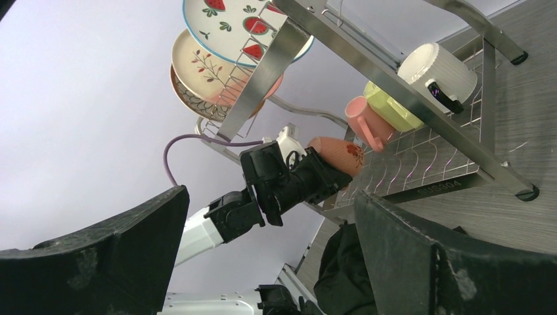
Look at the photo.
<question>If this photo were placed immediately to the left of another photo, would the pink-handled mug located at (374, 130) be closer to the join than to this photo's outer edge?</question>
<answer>yes</answer>
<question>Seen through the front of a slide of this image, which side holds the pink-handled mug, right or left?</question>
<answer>right</answer>
